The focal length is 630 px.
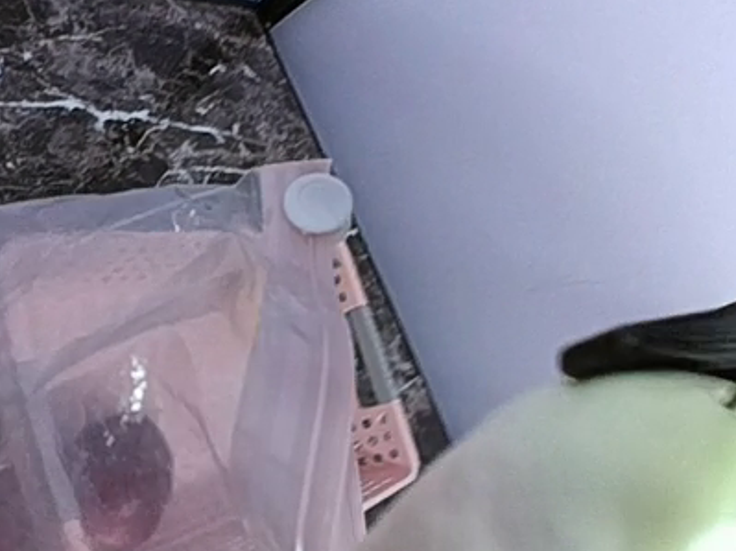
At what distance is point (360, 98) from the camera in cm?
75.4

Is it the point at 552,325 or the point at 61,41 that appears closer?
the point at 61,41

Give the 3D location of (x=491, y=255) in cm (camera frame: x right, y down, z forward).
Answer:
(14.0, -2.3, 71.1)

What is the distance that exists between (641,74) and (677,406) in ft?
1.997

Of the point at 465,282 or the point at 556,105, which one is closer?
the point at 556,105

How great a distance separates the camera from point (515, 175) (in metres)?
0.681

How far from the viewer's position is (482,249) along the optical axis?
71.4 centimetres

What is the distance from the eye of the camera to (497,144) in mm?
684

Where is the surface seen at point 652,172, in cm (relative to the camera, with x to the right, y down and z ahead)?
(29.5, -10.7, 60.6)

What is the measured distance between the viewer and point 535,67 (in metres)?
0.646

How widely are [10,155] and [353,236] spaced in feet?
1.353

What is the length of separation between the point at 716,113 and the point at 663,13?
0.114 metres

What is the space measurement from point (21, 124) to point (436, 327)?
0.518 meters

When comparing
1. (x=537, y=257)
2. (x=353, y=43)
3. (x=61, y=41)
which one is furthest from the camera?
(x=353, y=43)

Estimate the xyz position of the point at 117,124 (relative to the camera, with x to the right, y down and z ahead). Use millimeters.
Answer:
(-203, -125, 478)

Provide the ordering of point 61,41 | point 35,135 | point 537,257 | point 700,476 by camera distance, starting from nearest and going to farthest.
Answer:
point 700,476, point 35,135, point 61,41, point 537,257

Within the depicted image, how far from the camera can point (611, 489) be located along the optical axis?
7.9 centimetres

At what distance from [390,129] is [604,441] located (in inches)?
27.08

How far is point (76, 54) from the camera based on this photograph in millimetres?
467

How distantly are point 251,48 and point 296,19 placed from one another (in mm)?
139

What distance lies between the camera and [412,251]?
76.0 centimetres

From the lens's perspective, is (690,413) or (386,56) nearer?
(690,413)

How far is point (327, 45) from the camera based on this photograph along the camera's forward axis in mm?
762
